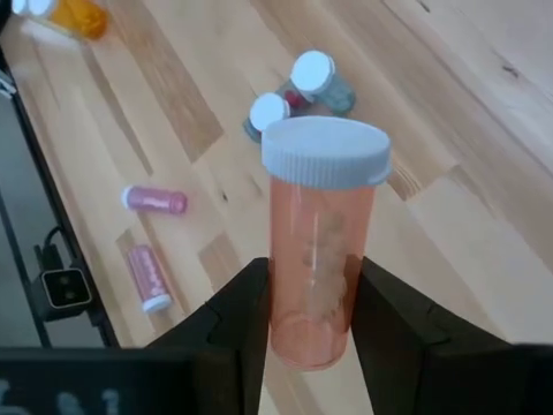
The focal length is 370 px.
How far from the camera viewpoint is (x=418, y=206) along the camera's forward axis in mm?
262

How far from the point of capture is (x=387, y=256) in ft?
0.884

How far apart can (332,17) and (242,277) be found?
0.903 ft

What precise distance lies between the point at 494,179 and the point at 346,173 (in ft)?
0.697

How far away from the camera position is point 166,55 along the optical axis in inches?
15.13

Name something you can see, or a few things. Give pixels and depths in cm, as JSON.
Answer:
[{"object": "pale pink bottle", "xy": [318, 249], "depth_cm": 8.1}]

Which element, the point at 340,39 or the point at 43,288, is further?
the point at 43,288

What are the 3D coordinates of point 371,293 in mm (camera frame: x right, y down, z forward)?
(21, 19, 81)

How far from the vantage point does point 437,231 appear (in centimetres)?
25.5

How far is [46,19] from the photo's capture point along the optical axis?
39.0 centimetres

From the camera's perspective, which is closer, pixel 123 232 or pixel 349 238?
pixel 349 238

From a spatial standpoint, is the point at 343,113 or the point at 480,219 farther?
the point at 343,113

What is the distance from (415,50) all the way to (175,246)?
0.874 feet

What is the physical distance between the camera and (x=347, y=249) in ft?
0.270

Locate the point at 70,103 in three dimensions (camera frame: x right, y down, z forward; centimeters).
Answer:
(-25.6, -13.0, 45.7)

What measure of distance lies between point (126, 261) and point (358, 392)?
0.264 m

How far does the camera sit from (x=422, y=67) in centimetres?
26.6

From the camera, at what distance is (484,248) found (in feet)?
0.792
